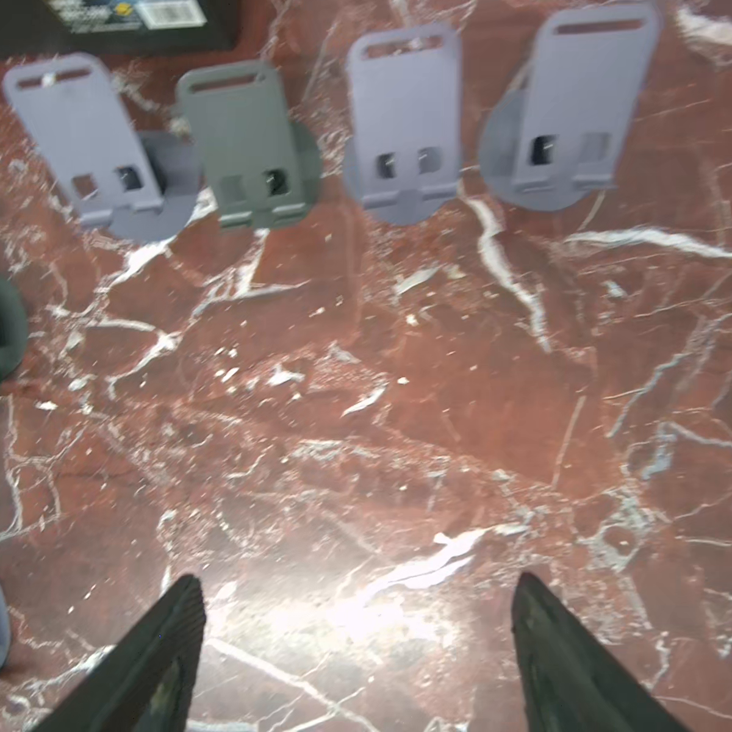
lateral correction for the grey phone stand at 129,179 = left
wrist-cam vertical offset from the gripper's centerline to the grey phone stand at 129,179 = up by 2.6 inches
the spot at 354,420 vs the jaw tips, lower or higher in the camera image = higher
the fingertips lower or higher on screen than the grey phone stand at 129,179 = lower
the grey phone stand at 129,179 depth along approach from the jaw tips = 8.8 inches
